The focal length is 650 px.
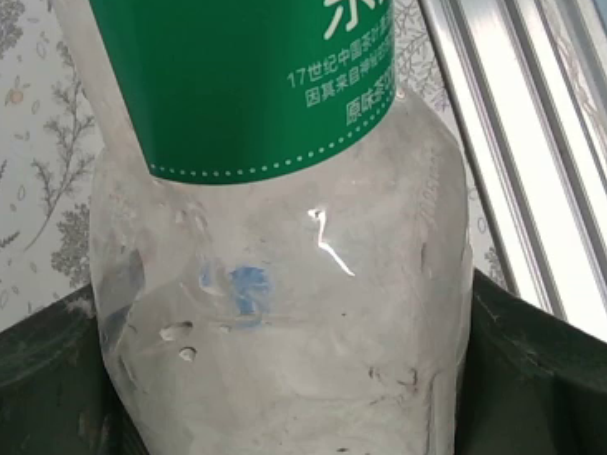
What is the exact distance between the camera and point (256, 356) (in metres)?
0.084

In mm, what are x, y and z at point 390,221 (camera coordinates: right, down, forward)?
(11, -1, 83)

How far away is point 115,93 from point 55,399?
0.035 metres

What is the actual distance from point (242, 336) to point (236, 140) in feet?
0.087

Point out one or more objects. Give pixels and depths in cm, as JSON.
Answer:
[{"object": "aluminium rail", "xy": [601, 135], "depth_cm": 33.8}, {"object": "green label", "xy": [254, 52], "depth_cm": 6.2}]

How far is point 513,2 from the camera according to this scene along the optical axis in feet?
1.161

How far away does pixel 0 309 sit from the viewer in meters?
0.360

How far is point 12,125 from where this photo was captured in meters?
0.375

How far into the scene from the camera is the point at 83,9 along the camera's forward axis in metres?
0.064

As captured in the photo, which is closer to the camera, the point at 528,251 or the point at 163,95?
the point at 163,95

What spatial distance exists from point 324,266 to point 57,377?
0.034m

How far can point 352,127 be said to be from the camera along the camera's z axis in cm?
7.4

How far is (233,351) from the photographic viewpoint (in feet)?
0.276

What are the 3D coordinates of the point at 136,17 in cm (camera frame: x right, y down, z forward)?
(-1.6, -2.0, 6.1)

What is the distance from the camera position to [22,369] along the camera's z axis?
0.072m

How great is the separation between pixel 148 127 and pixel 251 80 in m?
0.014

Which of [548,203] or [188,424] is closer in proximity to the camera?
[188,424]

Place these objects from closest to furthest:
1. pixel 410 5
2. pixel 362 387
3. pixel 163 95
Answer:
pixel 163 95 < pixel 362 387 < pixel 410 5
